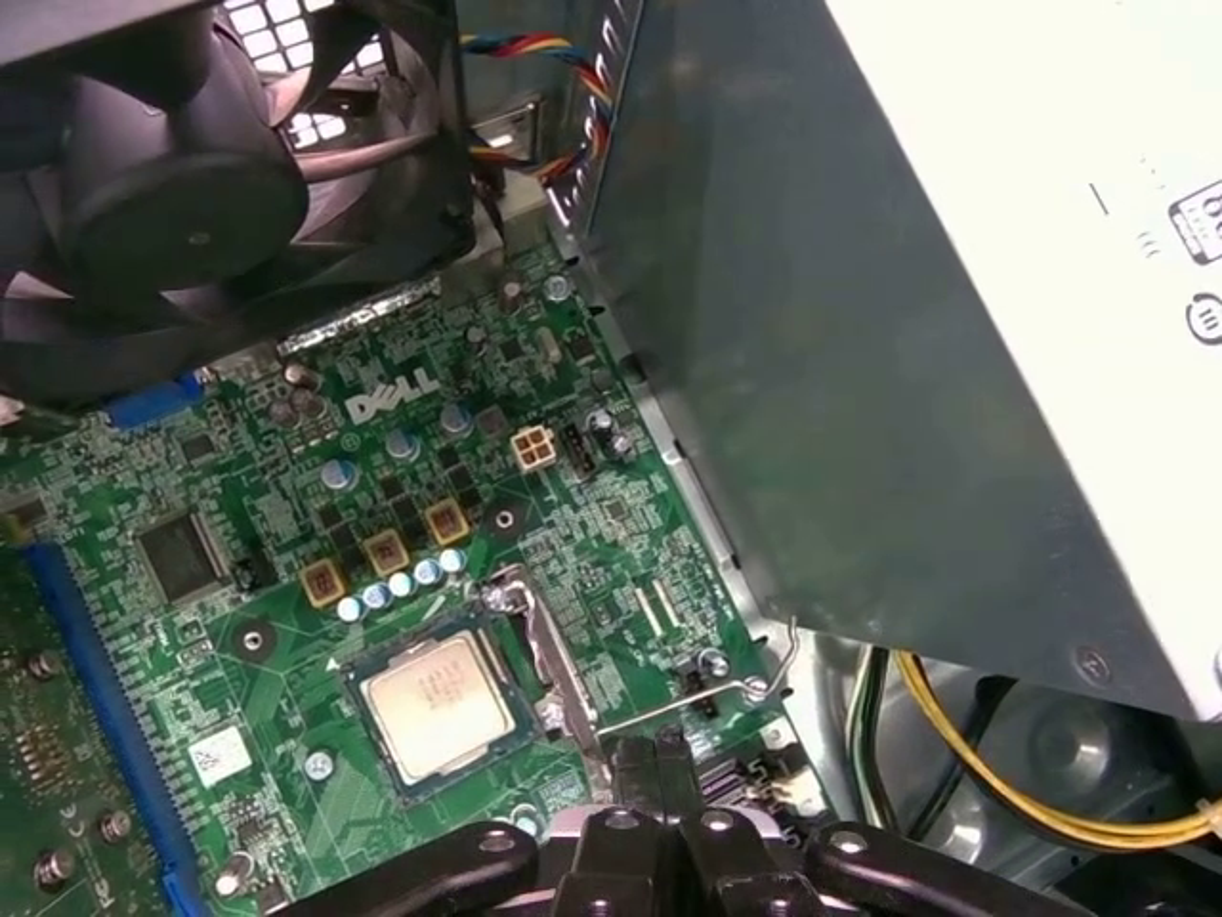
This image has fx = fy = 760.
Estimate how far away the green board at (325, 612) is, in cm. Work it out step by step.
Actual span ≈ 15.8 cm
Opposite edges: (134, 705), (657, 452)
Span in the image = √((657 - 134)² + (705 - 452)²) = 581 px
Distance = focal length · actual span / span in the image = 760 · 15.8 / 581 = 20.7 cm
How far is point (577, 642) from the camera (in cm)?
21.7
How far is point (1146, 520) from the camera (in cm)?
8.7
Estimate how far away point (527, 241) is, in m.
0.222
